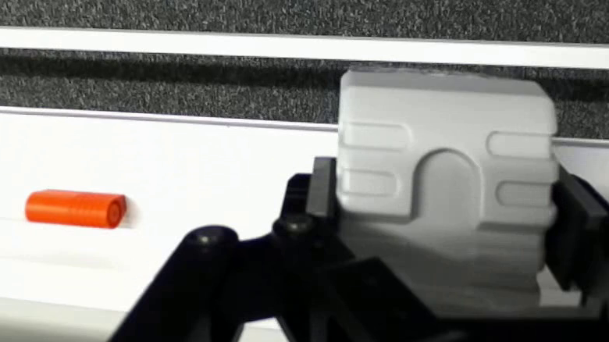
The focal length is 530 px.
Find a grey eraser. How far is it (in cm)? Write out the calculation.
Location: (447, 186)
Edge pixels: (337, 185), (550, 197)
Size in pixels = sqrt((550 - 337)^2 + (197 - 185)^2) = 213 px
Physical size ≈ 6.0 cm
Depth = focal length * physical size / size in pixels = 530 * 6.0 / 213 = 14.9 cm
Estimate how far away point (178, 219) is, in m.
0.259
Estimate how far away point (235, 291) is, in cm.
12.5
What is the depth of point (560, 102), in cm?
86.6
